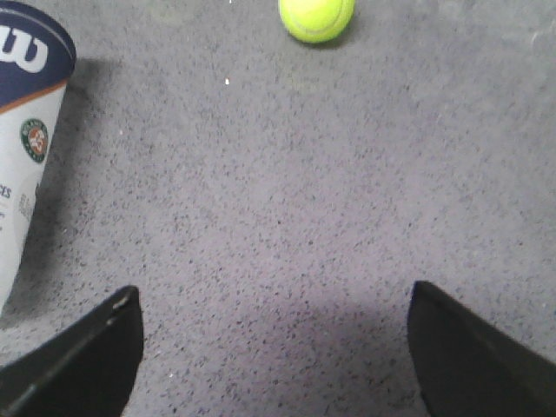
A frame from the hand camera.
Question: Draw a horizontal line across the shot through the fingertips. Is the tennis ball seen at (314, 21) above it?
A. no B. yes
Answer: B

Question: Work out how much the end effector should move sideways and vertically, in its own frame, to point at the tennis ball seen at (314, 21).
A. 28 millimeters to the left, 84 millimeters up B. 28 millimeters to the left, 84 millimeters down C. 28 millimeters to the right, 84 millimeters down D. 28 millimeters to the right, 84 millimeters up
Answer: D

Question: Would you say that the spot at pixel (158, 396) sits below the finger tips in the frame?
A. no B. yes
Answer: B

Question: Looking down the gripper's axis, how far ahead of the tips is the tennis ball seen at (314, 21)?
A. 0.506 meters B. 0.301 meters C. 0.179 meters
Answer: B

